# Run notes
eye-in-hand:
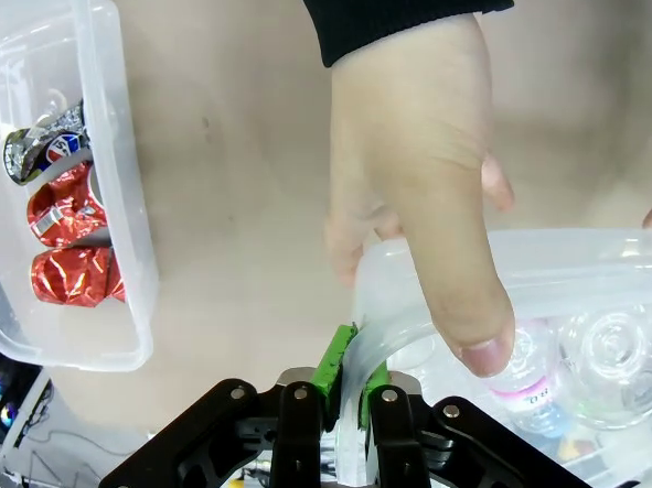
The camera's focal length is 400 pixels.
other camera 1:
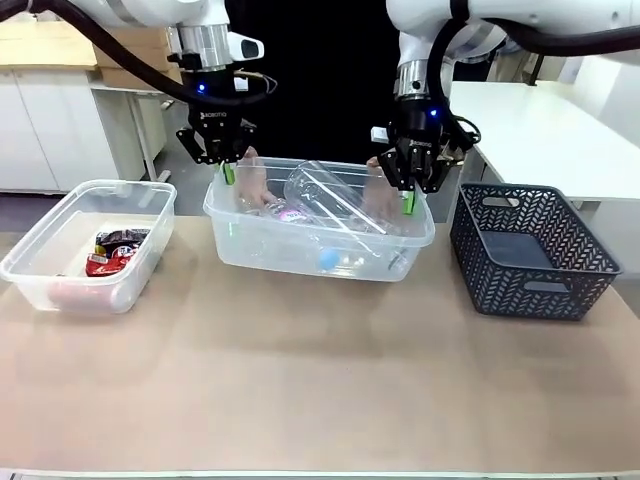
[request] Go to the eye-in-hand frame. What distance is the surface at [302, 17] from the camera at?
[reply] about 28.1 centimeters
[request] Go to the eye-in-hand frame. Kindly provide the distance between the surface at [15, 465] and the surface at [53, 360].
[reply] about 322.8 centimeters
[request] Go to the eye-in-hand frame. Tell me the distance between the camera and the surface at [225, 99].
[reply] about 31.1 centimeters
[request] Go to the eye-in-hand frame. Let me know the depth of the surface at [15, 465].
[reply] about 208.1 centimeters
